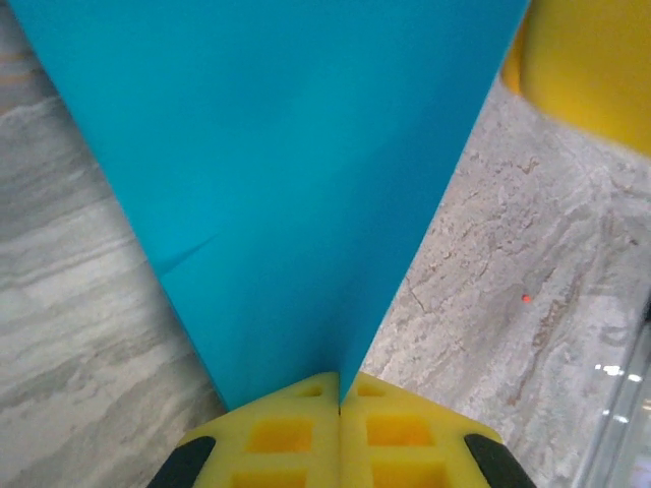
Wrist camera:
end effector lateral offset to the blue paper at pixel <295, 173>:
0.8 cm left.
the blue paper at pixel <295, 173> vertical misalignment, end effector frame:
5.1 cm up.
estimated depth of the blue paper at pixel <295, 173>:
7.8 cm.
